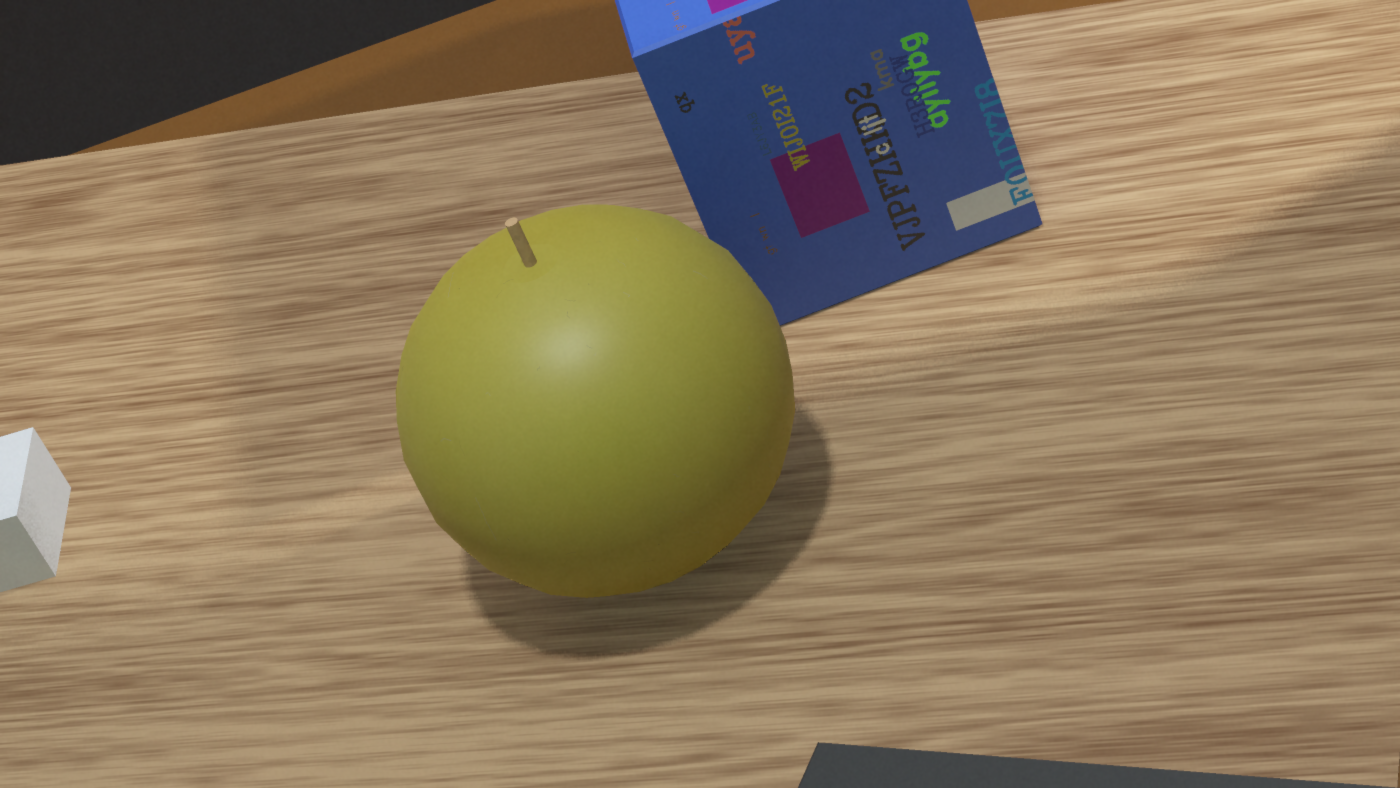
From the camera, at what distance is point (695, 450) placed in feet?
1.921

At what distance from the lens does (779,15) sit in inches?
24.73

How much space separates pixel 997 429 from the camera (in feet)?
2.058

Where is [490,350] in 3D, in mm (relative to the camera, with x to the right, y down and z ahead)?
(-39, -8, 586)

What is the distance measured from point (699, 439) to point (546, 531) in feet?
0.109

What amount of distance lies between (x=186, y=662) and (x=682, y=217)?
15.1cm

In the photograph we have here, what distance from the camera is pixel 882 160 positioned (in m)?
0.653

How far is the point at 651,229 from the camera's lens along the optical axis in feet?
1.974

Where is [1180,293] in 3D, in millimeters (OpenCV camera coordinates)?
(96, -20, 640)

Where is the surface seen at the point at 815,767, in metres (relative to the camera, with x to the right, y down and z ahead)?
(0.018, 0.058, 0.492)

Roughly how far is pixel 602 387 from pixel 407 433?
0.045 m

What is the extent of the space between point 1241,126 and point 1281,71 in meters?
0.019

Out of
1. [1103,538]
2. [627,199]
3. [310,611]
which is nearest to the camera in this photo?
[1103,538]

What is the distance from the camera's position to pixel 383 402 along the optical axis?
70.1cm

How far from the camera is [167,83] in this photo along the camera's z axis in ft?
7.203

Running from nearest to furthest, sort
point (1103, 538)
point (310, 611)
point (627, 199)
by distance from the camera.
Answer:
point (1103, 538) → point (310, 611) → point (627, 199)

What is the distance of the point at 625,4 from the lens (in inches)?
25.29

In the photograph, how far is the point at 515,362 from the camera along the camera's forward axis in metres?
0.583

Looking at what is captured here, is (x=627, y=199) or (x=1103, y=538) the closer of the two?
(x=1103, y=538)

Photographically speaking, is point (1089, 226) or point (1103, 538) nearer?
point (1103, 538)

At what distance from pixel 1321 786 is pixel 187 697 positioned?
0.893 feet

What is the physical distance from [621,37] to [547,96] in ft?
0.083
